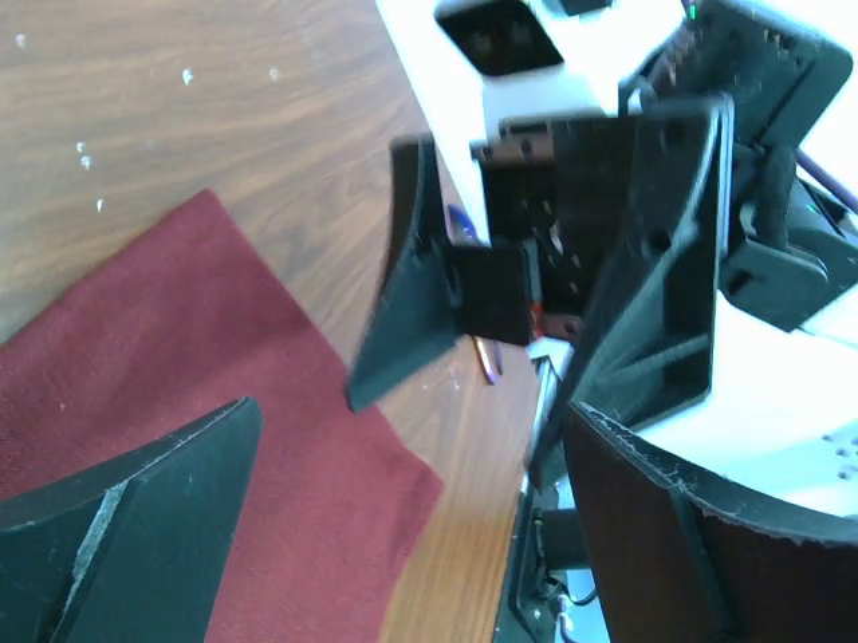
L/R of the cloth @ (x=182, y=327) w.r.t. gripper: left
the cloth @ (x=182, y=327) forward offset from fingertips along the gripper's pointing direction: 9.0cm
